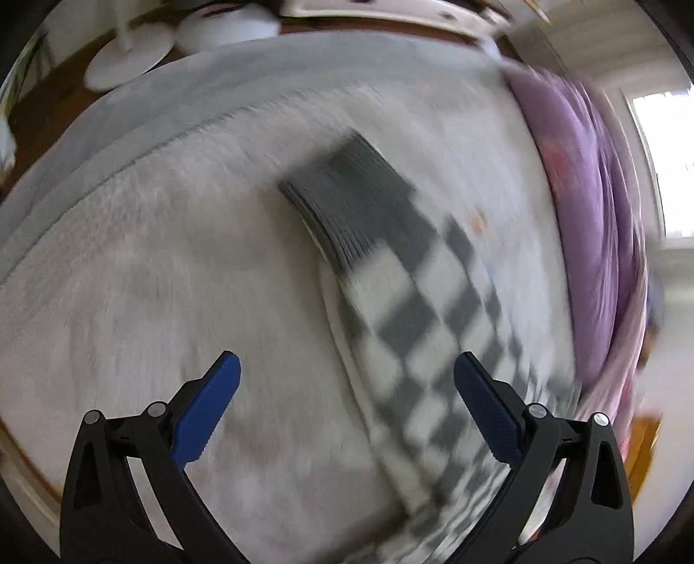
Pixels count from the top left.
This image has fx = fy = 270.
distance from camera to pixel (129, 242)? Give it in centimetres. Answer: about 12.9 cm
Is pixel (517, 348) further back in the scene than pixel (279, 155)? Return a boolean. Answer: true
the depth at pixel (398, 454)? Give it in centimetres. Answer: about 20.5 cm
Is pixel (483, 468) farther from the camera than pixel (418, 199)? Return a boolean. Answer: true
